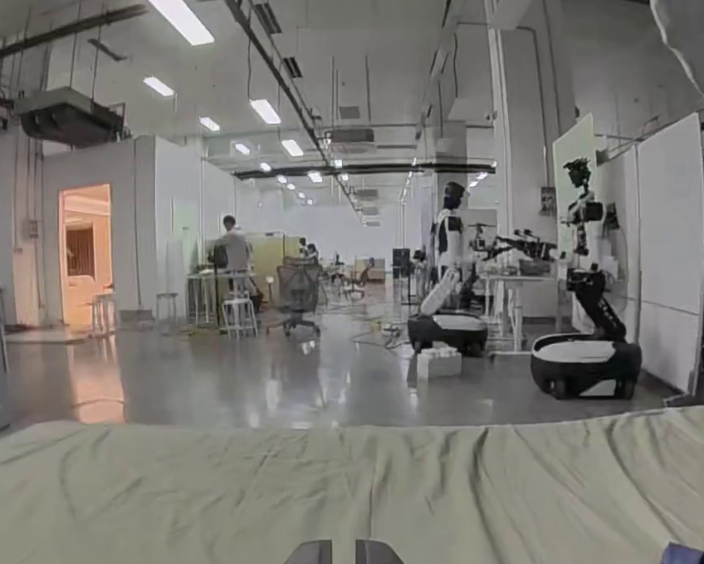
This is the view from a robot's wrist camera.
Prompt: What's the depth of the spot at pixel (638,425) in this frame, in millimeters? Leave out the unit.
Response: 946

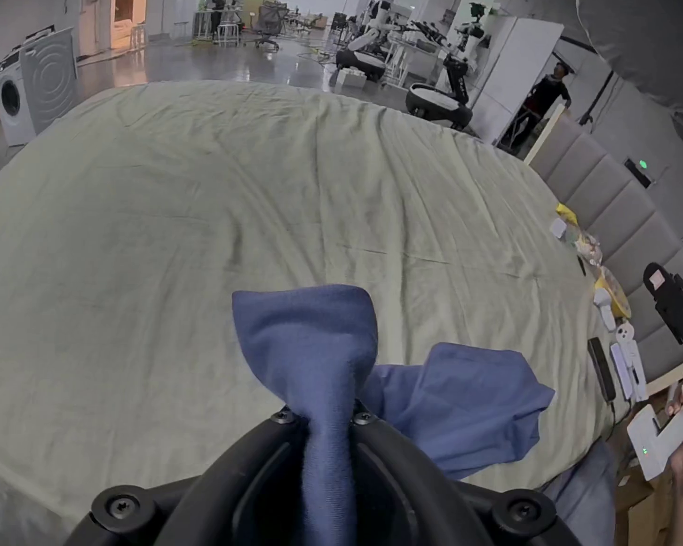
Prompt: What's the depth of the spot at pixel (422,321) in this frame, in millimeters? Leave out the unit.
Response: 339

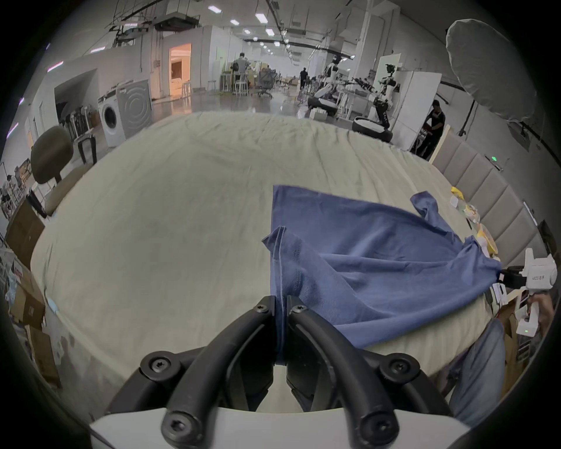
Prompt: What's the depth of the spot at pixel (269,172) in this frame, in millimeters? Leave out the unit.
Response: 401

